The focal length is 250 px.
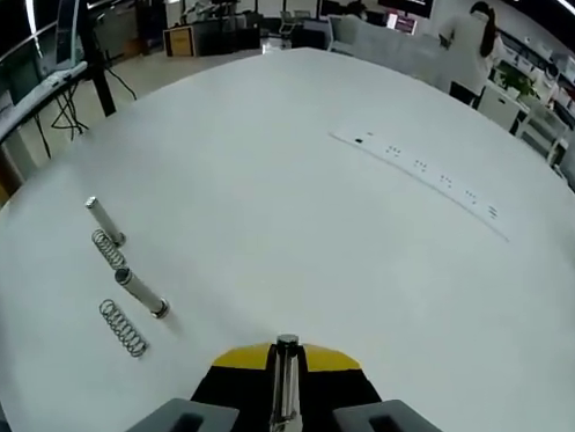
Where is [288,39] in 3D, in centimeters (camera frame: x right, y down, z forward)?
(5.4, -387.2, 436.4)

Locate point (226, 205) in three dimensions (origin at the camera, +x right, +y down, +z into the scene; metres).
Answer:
(-0.060, -0.011, 0.236)

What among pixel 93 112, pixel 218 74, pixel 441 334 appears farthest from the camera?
pixel 93 112

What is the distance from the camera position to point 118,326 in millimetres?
148

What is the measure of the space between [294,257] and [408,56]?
1.08 meters

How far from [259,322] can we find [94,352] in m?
0.14

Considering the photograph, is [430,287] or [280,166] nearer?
[430,287]

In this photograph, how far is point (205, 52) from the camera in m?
3.89

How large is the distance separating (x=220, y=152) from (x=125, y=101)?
346.1 cm

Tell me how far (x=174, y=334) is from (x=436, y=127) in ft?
1.75

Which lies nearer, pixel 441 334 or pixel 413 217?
pixel 441 334

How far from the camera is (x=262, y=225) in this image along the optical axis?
0.22 m

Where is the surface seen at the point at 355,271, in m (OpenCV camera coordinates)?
(0.057, 0.045, 0.193)

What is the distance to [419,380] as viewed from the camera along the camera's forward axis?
0.13 m

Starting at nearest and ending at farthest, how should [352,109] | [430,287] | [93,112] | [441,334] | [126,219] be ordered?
1. [441,334]
2. [430,287]
3. [126,219]
4. [352,109]
5. [93,112]

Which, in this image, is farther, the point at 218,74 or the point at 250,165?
the point at 218,74

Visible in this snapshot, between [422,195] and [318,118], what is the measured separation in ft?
0.65

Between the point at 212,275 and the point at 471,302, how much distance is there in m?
0.24

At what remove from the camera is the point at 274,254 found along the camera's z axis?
0.20 metres

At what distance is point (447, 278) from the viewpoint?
190 millimetres

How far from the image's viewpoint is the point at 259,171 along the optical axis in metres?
0.27

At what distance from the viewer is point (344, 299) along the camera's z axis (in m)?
0.18

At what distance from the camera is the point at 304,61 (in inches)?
25.14
